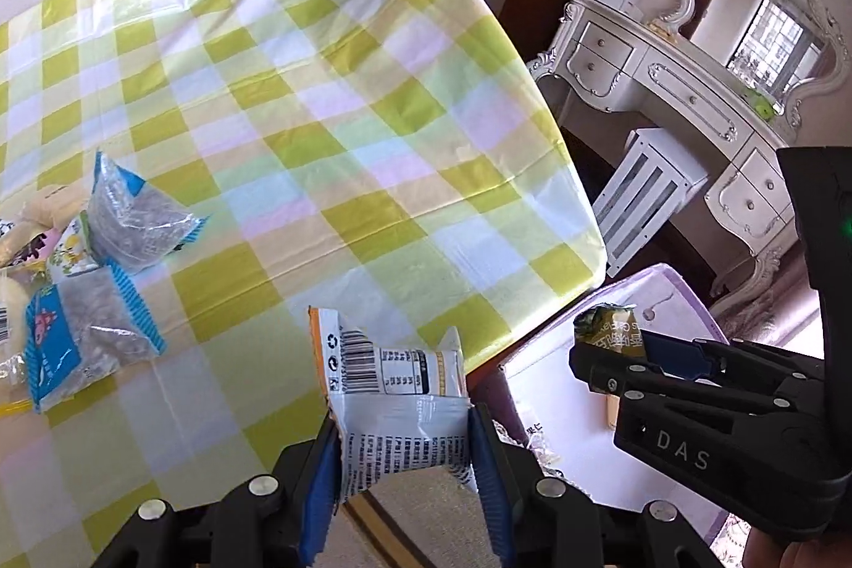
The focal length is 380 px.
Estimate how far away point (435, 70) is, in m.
0.32
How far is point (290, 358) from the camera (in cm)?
19.8
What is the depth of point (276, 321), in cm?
20.7
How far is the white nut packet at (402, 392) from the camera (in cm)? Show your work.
Actual size: about 4.0 cm
Opposite edges: (329, 404), (465, 383)
Apparent size = sqrt((465 - 329)^2 + (404 - 383)^2) = 138 px
Depth = focal length * actual size / apparent size = 380 * 4.0 / 138 = 11.0 cm
